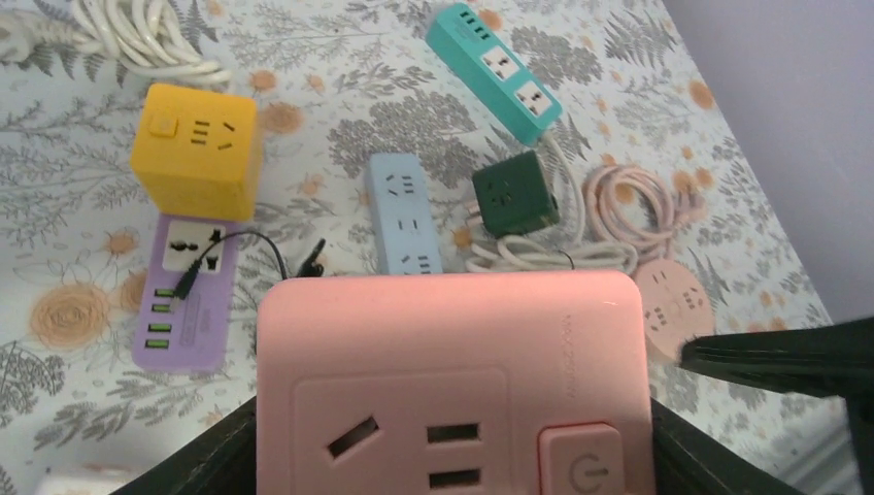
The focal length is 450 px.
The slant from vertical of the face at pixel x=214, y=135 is 87°.
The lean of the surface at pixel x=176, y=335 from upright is 88°.
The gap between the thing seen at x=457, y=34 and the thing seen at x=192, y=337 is 27 cm.
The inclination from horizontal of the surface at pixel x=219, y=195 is 90°.
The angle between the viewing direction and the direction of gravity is 29°.
